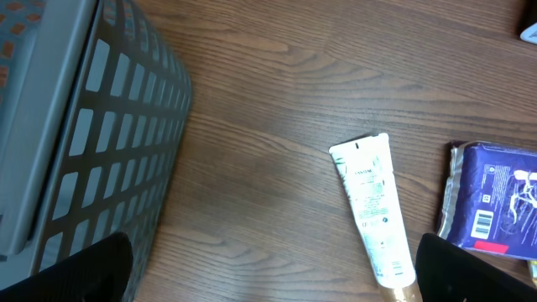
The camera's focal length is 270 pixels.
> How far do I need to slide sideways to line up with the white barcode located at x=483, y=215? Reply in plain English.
I need to move sideways to line up with the white barcode located at x=483, y=215, and the move is 250 mm right.
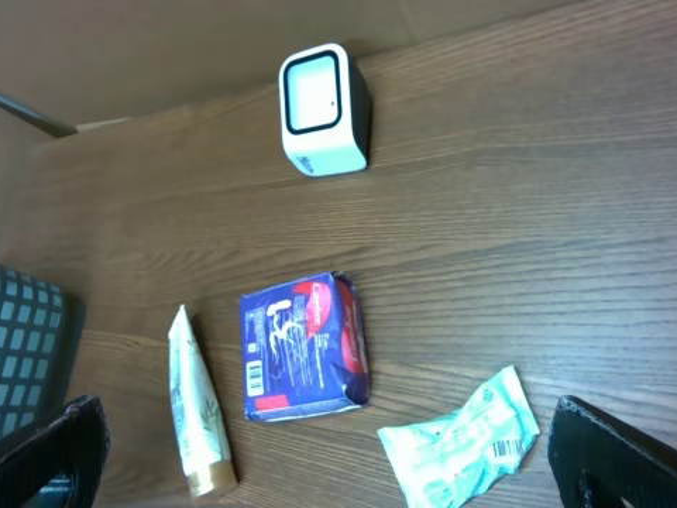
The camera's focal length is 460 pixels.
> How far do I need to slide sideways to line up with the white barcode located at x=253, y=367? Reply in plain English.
I need to move sideways to line up with the white barcode located at x=253, y=367, and the move is 75 mm left.
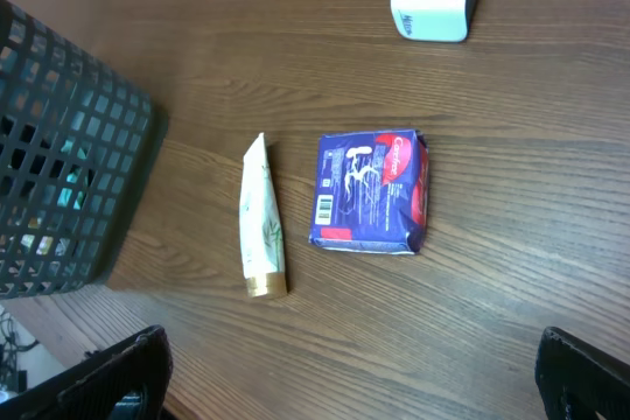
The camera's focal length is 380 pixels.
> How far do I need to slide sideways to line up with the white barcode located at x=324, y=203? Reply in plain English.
I need to move sideways to line up with the white barcode located at x=324, y=203, and the move is 31 mm left.
